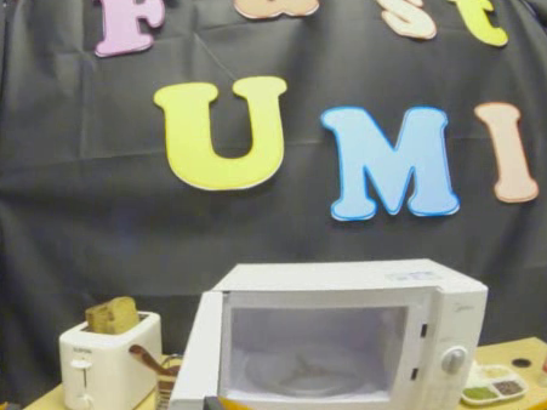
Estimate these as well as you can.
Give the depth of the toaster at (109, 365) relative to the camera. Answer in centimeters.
The depth is 53 cm.
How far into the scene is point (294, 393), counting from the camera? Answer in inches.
Close to 23 in.
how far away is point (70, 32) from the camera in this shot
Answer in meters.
Close to 0.99 m.
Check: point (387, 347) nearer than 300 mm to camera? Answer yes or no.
No
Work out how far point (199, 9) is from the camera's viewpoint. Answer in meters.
About 1.04 m.
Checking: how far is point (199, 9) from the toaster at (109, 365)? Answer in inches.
roughly 43 in
